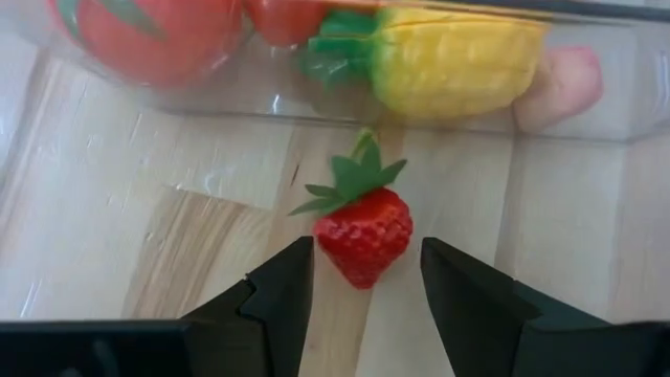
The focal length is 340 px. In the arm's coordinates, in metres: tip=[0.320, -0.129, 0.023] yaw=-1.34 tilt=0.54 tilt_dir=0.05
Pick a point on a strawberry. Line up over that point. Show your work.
Strawberry: at (362, 233)
Going straight down, the gripper lands at: (369, 251)
Gap right in the image ≈ -0.004 m
Gap up in the image ≈ 0.006 m
Image right, in the arm's axes = (cos(yaw), sin(yaw)) = (cos(-1.34), sin(-1.34)) = (0.229, -0.973)
Image up, in the arm's axes = (-sin(yaw), cos(yaw)) = (0.973, 0.229)
Move = gap right × image right + gap up × image up = -0.004 × (0.229, -0.973) + 0.006 × (0.973, 0.229) = (0.005, 0.005) m
New position = tip + move = (0.320, -0.129) + (0.005, 0.005) = (0.325, -0.124) m
Distance to move = √(0.005² + 0.005²) = 0.007 m
Lined up to begin with (within 0.02 m)? 0.007 < 0.02, so yes
